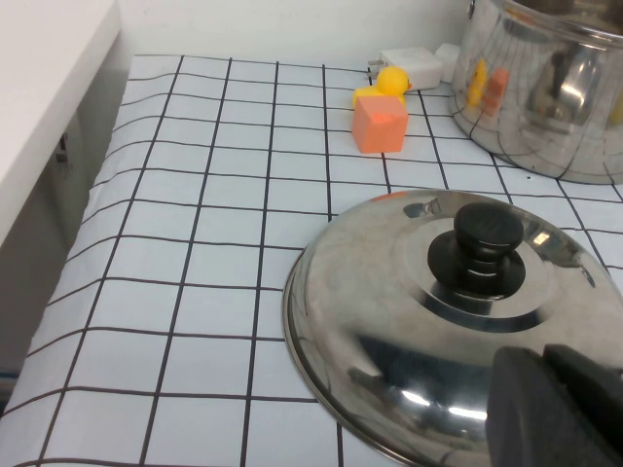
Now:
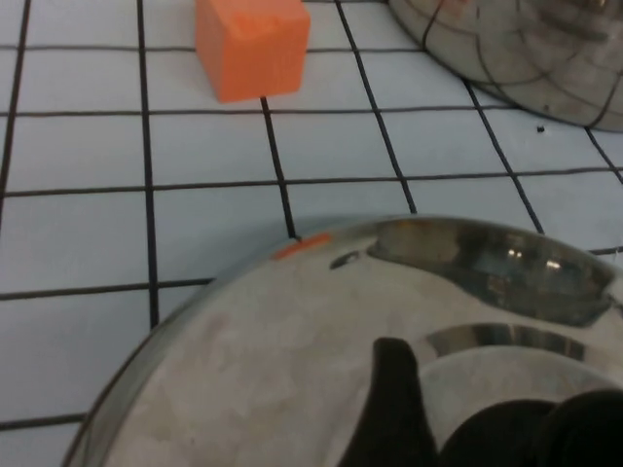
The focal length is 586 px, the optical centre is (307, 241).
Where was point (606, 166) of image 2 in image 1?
[563, 196]
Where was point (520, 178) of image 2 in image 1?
[511, 196]
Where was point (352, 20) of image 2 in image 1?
[432, 124]
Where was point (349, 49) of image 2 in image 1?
[429, 136]
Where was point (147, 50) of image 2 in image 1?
[328, 130]
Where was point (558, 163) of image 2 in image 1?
[535, 192]
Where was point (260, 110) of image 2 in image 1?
[380, 157]
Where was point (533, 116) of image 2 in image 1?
[527, 171]
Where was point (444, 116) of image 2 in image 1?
[476, 167]
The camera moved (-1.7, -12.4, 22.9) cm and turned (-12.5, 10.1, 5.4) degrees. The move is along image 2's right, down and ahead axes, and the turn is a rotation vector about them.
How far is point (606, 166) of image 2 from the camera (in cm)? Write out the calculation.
In image 1: (563, 196)
Lens distortion: small
With the camera's turn undone = (563, 196) rotated by (12.5, -10.1, -5.4) degrees = (445, 50)
Disparity in x = 445 − 606 = -161 px
Pixels from centre = 445 − 307 = 138 px
Depth = (focal length × move right − pixels from centre × move ahead) / disparity = (586 × (-1.7) − 138 × 22.9) / (-161) = (-996.2 − 3160.2) / (-161) = -4156.4 / (-161) = 25.8 cm
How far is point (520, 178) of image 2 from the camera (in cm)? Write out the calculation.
In image 1: (511, 196)
Lens distortion: small
With the camera's turn undone = (511, 196) rotated by (12.5, -10.1, -5.4) degrees = (396, 53)
Disparity in y = 53 − 178 = -125 px
Pixels from centre = 53 − 241 = -188 px
Depth = (focal length × move down − pixels from centre × move ahead) / disparity = (586 × (-12.4) − (-188) × 22.9) / (-125) = (-7266.4 − (-4305.2)) / (-125) = -2961.2 / (-125) = 23.7 cm
